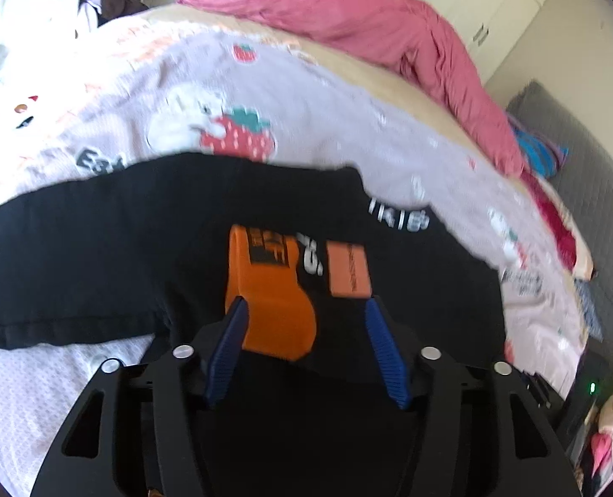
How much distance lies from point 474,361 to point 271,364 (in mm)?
224

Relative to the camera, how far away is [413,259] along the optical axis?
26.1 cm

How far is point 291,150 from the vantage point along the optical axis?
28.5cm

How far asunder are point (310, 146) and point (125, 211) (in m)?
0.22

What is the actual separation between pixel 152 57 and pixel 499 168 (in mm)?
1047

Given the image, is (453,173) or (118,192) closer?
(118,192)

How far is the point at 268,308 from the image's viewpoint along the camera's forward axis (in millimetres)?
154

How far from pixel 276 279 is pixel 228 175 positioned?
0.340 feet

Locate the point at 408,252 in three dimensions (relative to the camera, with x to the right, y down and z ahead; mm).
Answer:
(110, 5, 264)

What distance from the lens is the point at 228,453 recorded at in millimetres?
112

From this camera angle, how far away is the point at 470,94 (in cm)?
76.9

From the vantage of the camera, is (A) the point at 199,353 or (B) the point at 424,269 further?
(B) the point at 424,269

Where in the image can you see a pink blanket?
(348,9)

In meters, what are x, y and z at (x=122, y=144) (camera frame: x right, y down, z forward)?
(-0.177, -0.099, 0.188)

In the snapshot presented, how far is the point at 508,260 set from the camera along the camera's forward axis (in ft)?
1.24

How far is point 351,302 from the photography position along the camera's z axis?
206 mm

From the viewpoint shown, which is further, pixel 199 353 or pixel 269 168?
pixel 269 168

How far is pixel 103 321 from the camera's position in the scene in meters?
0.12
